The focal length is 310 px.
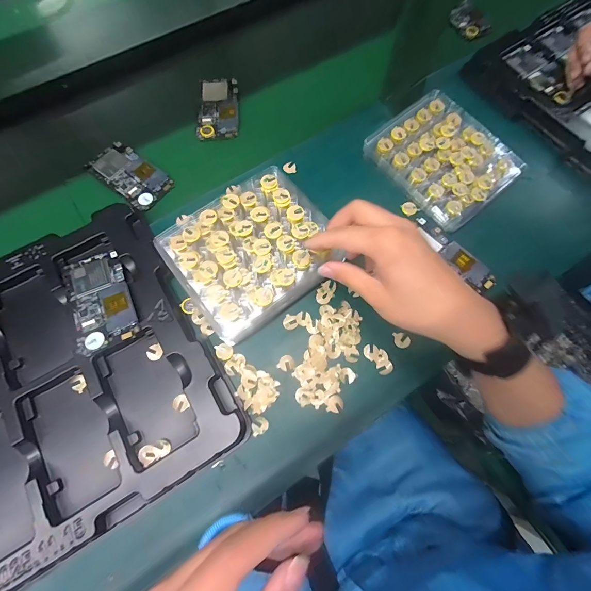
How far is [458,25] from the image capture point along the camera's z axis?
557mm

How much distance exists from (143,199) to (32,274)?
16.2 cm

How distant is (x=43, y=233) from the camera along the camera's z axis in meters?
0.888

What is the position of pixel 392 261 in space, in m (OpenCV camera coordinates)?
(0.079, -0.028, 0.253)

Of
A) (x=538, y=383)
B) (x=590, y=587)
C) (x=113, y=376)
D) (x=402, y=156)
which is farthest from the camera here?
(x=402, y=156)

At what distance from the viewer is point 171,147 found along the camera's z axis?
0.462 meters

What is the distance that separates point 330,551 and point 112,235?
47.0 centimetres

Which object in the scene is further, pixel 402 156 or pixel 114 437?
pixel 402 156

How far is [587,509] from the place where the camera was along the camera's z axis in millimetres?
278

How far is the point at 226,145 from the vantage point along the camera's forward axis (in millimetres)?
471

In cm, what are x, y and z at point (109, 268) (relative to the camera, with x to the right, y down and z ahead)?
(-22.6, -3.3, 37.4)

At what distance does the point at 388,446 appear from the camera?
1.477 feet

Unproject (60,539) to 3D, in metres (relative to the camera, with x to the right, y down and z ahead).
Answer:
(-0.213, 0.221, 0.279)

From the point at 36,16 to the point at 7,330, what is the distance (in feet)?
2.874

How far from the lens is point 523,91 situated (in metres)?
0.464

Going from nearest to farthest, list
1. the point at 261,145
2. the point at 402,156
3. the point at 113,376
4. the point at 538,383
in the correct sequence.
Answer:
the point at 538,383, the point at 113,376, the point at 402,156, the point at 261,145

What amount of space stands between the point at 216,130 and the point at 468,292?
0.427 meters

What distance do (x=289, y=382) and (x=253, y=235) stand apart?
0.565 ft

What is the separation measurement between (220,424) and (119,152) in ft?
1.366

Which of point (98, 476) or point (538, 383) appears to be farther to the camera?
point (98, 476)

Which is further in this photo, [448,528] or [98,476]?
[448,528]

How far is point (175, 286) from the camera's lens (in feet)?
1.261

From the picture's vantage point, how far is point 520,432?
0.293m
